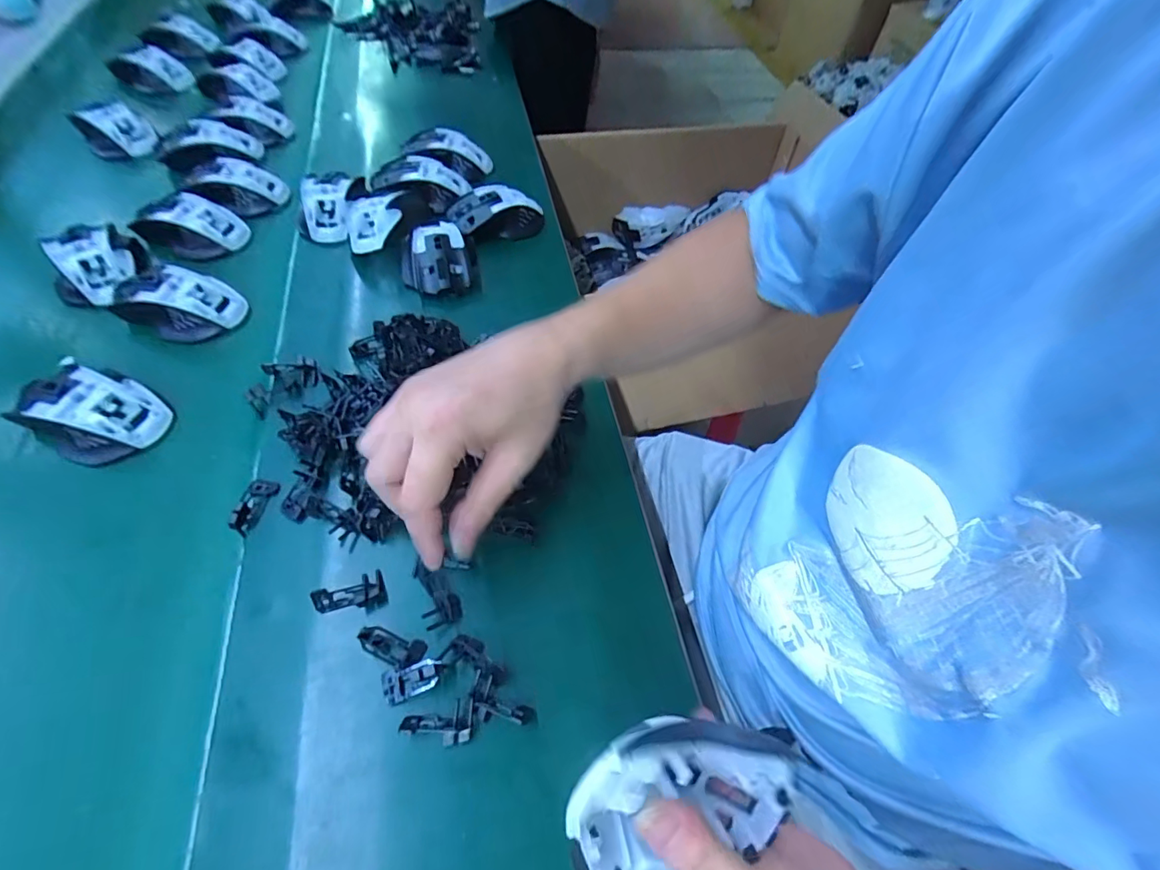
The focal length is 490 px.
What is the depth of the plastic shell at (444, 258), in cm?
53.1
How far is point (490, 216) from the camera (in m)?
0.564
